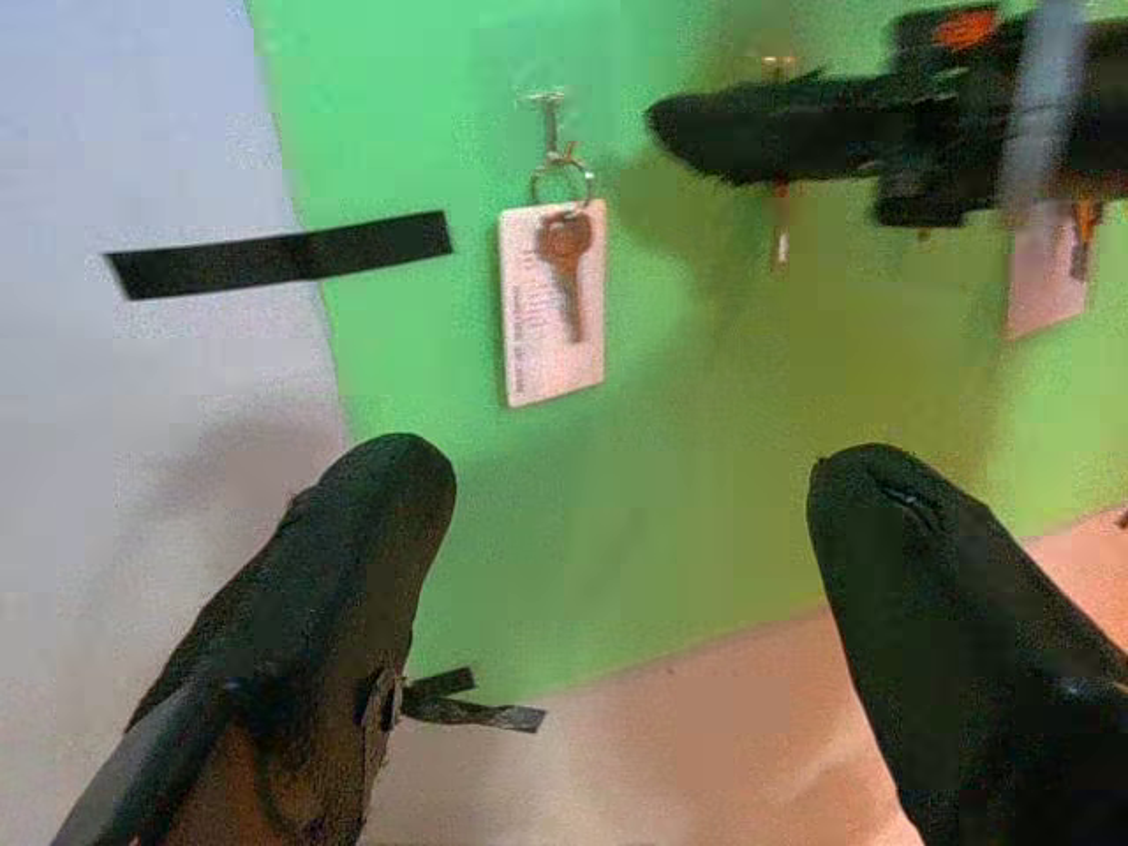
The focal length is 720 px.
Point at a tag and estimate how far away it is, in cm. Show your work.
Position in the image: (550, 365)
Endpoints: (503, 305), (603, 301)
Size in pixels = √((603 - 503)² + (305 - 301)²) = 100 px
True size ≈ 4.5 cm
Distance from the camera = focal length · true size / size in pixels = 720 · 4.5 / 100 = 32.4 cm
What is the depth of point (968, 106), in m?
0.193
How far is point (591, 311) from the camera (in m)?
0.314
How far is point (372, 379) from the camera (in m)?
0.301
